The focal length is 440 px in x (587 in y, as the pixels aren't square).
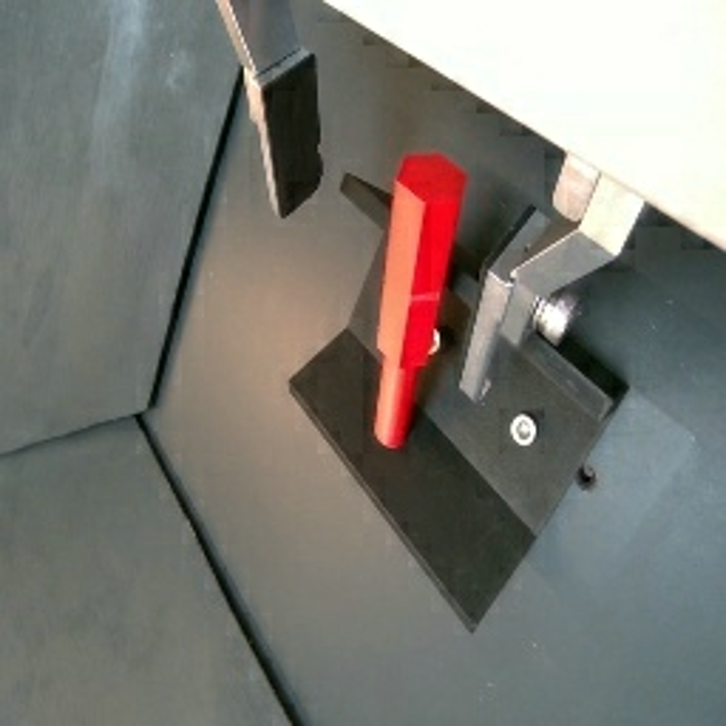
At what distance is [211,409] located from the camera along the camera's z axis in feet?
1.06

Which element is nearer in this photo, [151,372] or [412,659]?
[412,659]

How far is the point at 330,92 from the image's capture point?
25.2 cm

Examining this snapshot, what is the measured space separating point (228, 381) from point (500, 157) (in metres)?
0.21

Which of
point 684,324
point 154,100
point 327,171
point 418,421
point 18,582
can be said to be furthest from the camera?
point 18,582

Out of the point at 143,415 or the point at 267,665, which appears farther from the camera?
the point at 143,415

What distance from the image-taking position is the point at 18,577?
1.074 ft

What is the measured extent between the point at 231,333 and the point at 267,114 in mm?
184

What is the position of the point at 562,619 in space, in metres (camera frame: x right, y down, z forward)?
(0.087, 0.081, 0.183)

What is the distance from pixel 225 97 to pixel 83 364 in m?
0.20

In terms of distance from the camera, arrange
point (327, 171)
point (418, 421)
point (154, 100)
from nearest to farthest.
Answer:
point (418, 421) < point (327, 171) < point (154, 100)

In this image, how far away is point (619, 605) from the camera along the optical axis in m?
0.17

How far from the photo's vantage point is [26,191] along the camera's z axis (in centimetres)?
30.8

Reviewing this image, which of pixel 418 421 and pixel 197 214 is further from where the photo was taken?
pixel 197 214

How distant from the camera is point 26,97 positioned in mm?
290

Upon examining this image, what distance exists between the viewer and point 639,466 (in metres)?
0.17

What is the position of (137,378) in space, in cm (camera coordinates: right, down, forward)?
(-17.5, 1.0, 35.5)

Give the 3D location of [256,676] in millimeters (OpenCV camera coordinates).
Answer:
(-64, 152, 284)

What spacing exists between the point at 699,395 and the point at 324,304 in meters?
0.18

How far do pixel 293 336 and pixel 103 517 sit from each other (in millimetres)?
201

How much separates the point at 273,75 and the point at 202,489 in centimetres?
25.6

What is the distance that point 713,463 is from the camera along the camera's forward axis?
15.3 centimetres

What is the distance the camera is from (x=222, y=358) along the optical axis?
31.5 cm
